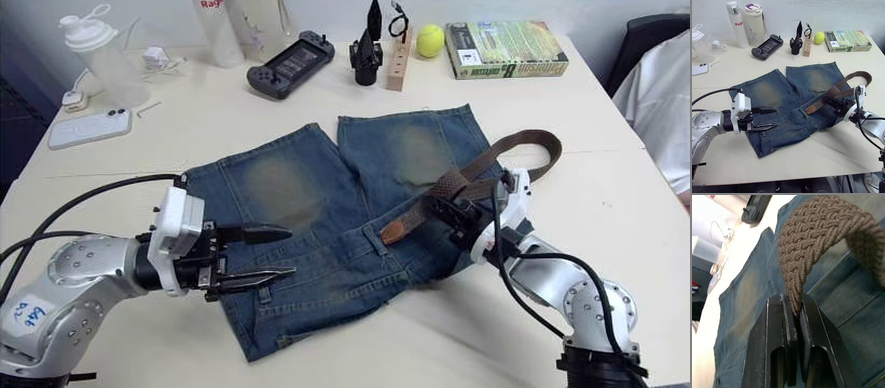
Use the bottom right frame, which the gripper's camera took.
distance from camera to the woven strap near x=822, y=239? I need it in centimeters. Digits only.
6.7
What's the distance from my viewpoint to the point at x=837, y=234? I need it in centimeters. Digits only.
6.5
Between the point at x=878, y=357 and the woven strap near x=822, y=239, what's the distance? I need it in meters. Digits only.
0.085
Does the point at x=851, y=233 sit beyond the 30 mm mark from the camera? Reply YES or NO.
YES
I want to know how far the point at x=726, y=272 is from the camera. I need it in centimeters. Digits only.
58.2
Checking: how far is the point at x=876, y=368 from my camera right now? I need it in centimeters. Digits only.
10.1
